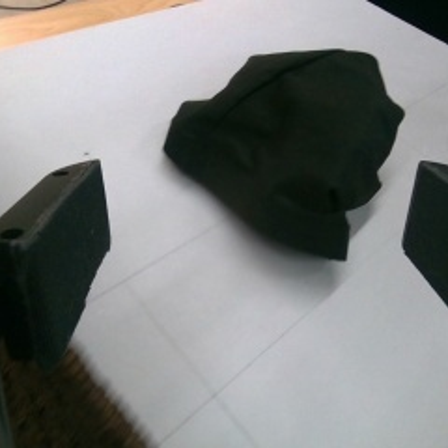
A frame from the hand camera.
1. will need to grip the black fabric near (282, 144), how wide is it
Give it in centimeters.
13.7 centimeters
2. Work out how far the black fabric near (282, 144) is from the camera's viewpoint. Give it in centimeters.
27.8 centimeters
